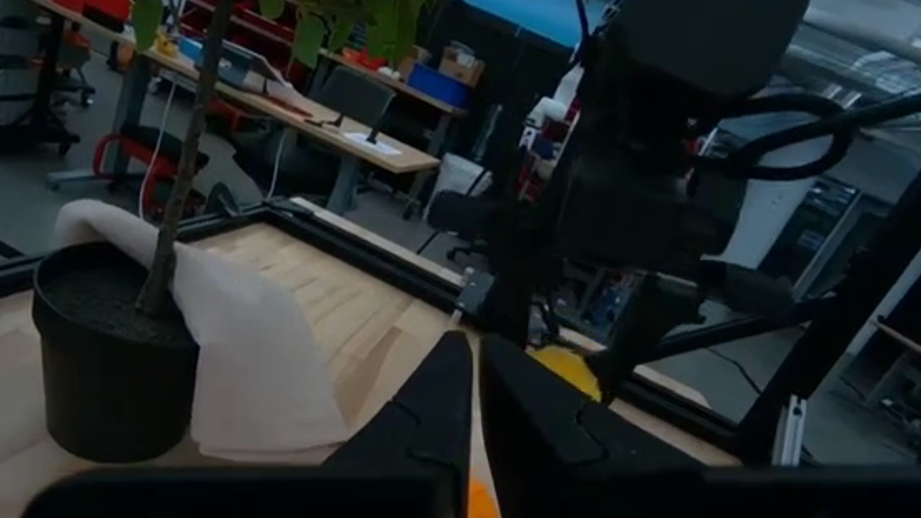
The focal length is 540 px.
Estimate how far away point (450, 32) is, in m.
4.796
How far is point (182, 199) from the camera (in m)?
0.329
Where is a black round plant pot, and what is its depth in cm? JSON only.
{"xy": [119, 353], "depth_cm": 28.8}
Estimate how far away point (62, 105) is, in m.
3.569
